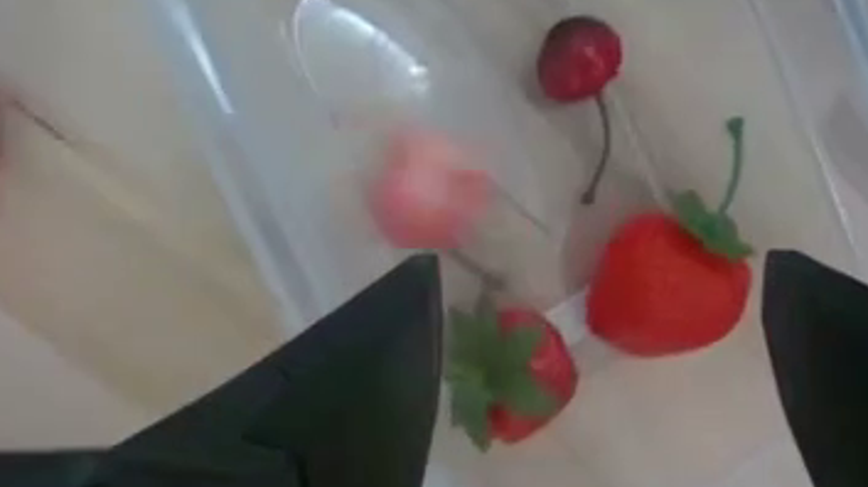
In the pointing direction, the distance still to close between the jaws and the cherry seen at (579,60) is 114 mm.
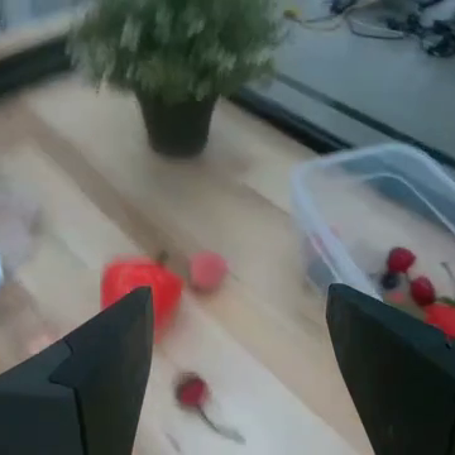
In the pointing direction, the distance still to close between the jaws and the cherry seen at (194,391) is 119 mm.
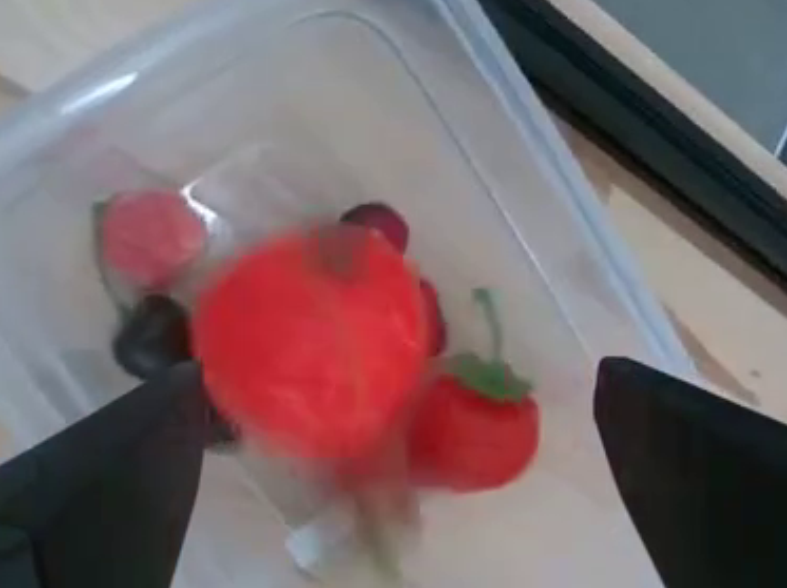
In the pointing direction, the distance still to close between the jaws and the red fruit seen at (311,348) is 44 mm.
